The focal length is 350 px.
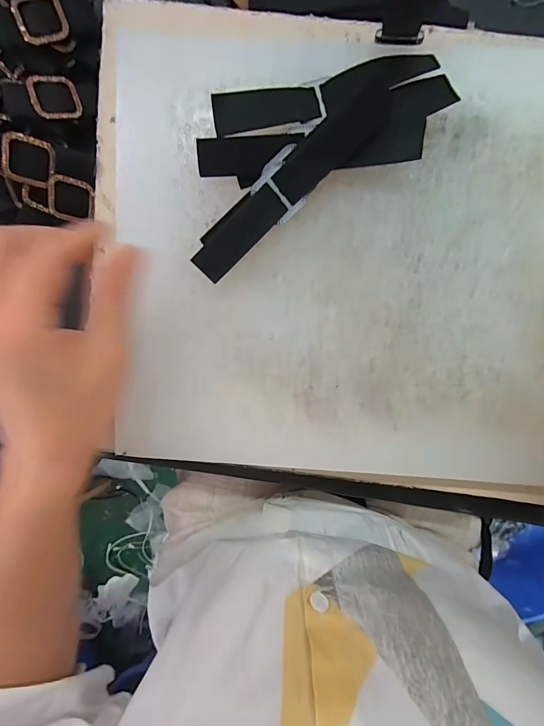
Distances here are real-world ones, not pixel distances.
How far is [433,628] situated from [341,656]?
0.199ft

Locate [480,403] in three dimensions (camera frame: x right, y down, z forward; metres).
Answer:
(0.133, 0.026, 0.224)

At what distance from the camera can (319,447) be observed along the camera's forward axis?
232 millimetres

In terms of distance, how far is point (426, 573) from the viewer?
0.890ft

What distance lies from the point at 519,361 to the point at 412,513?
0.680 ft

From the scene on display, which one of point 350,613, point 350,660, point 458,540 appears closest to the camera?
point 350,660

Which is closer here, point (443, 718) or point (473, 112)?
point (443, 718)

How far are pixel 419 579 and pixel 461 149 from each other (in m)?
0.289

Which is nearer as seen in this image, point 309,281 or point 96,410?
point 96,410

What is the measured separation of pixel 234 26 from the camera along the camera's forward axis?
21.7cm

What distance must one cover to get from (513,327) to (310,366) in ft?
0.412

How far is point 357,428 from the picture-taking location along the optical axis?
229 mm

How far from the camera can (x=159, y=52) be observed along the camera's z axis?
213mm

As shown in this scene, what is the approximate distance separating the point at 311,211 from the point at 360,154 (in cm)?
3.9

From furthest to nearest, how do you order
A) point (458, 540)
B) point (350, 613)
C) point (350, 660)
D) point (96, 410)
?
1. point (458, 540)
2. point (350, 613)
3. point (350, 660)
4. point (96, 410)

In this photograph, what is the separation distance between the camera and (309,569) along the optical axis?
24.9cm

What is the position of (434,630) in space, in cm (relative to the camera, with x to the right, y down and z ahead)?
(9.9, 16.2, 21.4)

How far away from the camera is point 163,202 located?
21.6 centimetres

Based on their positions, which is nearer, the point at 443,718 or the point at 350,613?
the point at 443,718

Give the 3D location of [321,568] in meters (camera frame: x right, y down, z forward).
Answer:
(0.036, 0.147, 0.253)

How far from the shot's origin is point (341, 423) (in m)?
0.229

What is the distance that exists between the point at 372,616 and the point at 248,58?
0.349 meters

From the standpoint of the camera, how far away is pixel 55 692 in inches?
8.15
